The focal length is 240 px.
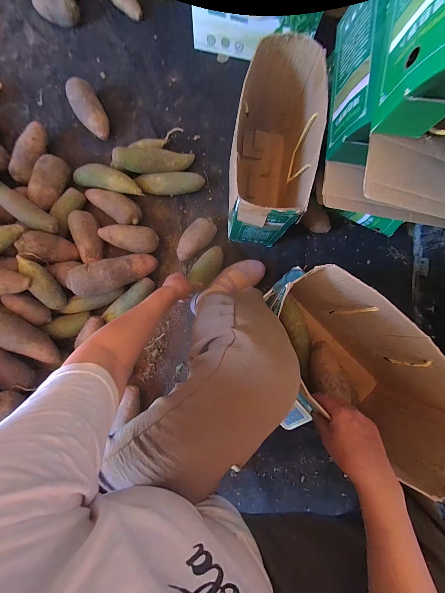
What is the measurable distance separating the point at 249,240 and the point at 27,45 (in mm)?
873

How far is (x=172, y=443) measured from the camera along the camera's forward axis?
10.68 inches

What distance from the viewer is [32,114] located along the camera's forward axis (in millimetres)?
713

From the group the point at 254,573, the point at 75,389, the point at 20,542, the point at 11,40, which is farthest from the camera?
the point at 11,40

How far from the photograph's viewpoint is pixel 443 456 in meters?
0.395

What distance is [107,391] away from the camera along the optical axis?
265 millimetres

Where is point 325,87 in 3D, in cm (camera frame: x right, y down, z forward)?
(20.4, -41.6, 47.5)

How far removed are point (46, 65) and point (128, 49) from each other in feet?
0.811

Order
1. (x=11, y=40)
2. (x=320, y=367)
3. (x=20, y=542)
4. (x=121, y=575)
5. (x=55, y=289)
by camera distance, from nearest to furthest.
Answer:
(x=20, y=542)
(x=121, y=575)
(x=320, y=367)
(x=55, y=289)
(x=11, y=40)

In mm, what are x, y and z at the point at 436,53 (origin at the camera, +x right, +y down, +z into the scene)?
(227, -257, 251)

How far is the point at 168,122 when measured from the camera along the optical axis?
28.66 inches

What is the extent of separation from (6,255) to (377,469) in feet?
2.634

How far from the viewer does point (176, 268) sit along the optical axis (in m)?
0.713

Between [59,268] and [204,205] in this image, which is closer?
[59,268]

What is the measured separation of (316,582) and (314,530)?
49 mm

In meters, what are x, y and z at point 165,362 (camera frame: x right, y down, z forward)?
(-0.163, 0.190, 0.698)

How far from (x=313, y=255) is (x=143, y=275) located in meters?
0.502

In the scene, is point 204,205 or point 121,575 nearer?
point 121,575

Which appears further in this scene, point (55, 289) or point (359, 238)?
point (359, 238)

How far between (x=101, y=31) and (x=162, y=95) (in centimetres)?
26.1

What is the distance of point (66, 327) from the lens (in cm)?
64.1

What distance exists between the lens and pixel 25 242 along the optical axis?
58.3cm

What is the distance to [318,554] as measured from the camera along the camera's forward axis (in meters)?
0.327
